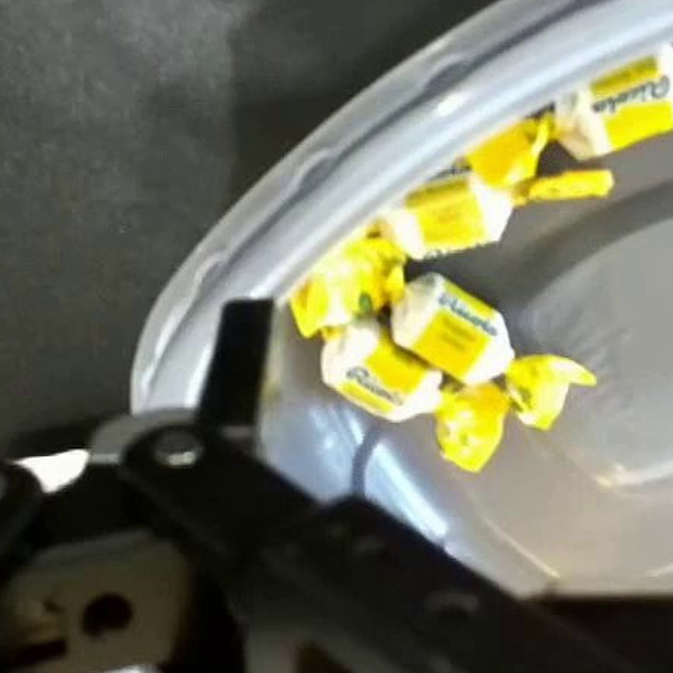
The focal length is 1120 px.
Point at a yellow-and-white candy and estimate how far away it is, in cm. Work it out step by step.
Pixel: (447, 325)
Endpoints: (397, 296), (507, 364)
Apparent size = sqrt((507 - 397)**2 + (364 - 296)**2) = 129 px
Real size ~ 2.6 cm
Distance from the camera = focal length * real size / apparent size = 1120 * 2.6 / 129 = 22.6 cm
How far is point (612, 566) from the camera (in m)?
0.250
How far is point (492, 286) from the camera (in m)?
0.227
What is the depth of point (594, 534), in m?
0.248
